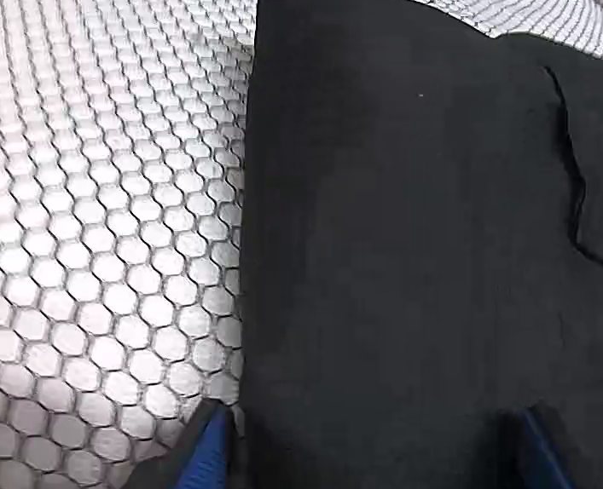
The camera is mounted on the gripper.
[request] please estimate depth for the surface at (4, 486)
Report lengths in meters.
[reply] 0.094 meters
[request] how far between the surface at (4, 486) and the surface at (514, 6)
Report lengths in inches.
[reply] 18.7 inches
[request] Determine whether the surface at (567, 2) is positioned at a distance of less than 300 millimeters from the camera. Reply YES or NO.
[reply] NO
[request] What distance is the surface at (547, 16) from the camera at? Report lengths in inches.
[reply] 16.2 inches
